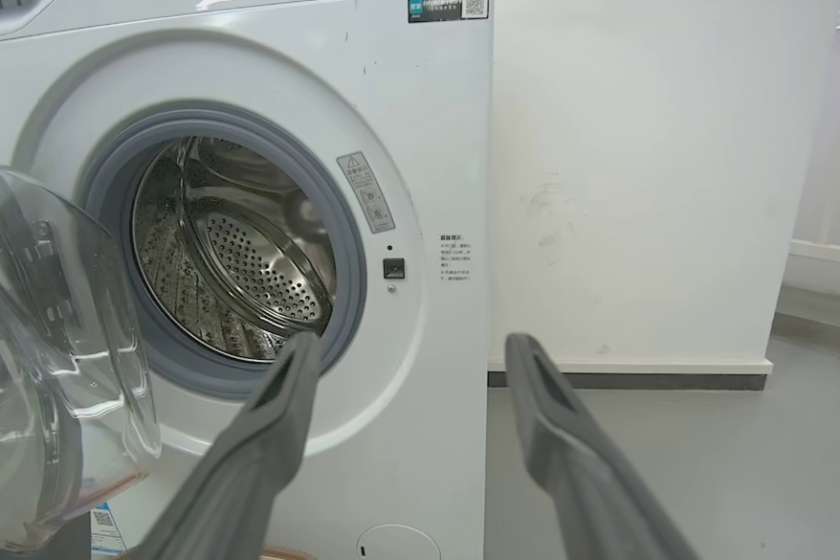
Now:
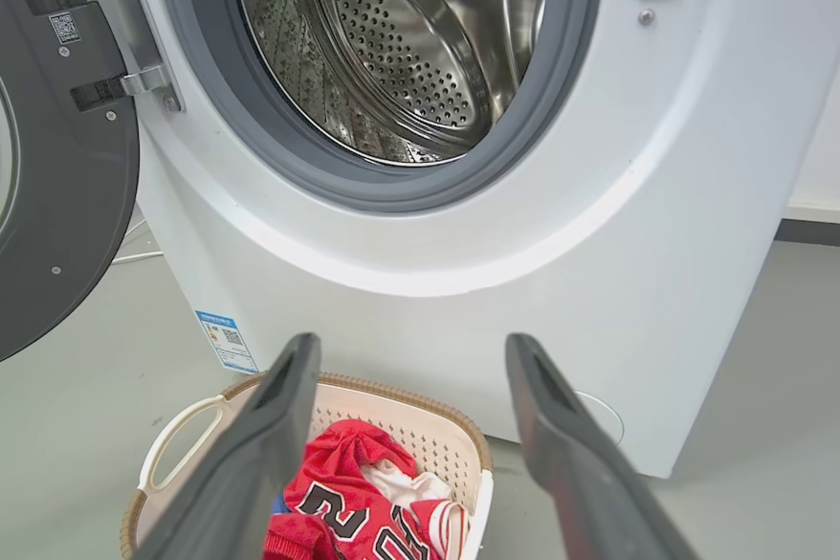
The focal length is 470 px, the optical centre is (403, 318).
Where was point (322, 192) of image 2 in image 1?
[194, 388]
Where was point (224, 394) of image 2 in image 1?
out of view
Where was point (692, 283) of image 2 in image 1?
[452, 436]
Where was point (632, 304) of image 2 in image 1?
[421, 454]
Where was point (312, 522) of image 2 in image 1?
out of view
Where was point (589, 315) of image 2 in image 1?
[396, 464]
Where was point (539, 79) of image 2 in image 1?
[338, 319]
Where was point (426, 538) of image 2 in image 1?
out of view
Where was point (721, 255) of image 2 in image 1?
[463, 417]
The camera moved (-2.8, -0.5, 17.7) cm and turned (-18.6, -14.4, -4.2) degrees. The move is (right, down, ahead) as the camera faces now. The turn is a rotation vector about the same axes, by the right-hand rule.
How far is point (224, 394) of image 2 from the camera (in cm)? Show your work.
Match in image 1: out of view, so can't triangulate
Estimated depth ≈ 50.1 cm
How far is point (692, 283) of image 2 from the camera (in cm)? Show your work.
Match in image 1: (452, 436)
Lens distortion: small
With the camera's turn undone = (452, 436) rotated by (18.6, 14.4, 4.2) degrees = (571, 290)
Shift in x = 571 - 692 = -121 px
Pixels from centre = 571 - 403 = 168 px
Depth = (focal length × move right - pixels from centre × move ahead) / shift = (470 × (-2.8) - 168 × 17.7) / (-121) = (-1316 - 2973.6) / (-121) = -4289.6 / (-121) = 35.5 cm
